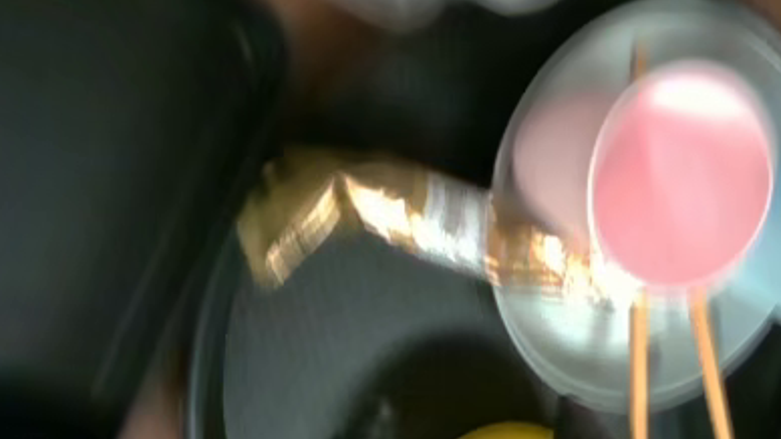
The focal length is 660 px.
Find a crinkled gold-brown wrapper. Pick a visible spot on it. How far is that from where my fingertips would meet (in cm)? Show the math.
Where the fingertips would meet: pixel (471, 430), depth: about 9.5 cm
Crinkled gold-brown wrapper: pixel (331, 194), depth: about 22.2 cm
Ahead = object depth - fingertip depth = 22.2 - 9.5 = 12.7 cm
Right of the fingertips: about -4.9 cm
Down from the fingertips: about -3.5 cm
Straight-line distance = sqrt(ahead^2 + right^2 + down^2) = sqrt(12.7^2 + (-4.9)^2 + (-3.5)^2) = 14.1 cm
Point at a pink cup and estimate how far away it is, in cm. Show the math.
Location: (681, 168)
Edges: (680, 63), (680, 288)
Size in the image = 288 - 63 = 225 px
Physical size: about 7.9 cm
Distance from the camera = focal length * physical size / size in the image = 660 * 7.9 / 225 = 23.2 cm
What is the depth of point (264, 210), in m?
0.226
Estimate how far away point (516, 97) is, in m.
0.287
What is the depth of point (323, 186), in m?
0.222
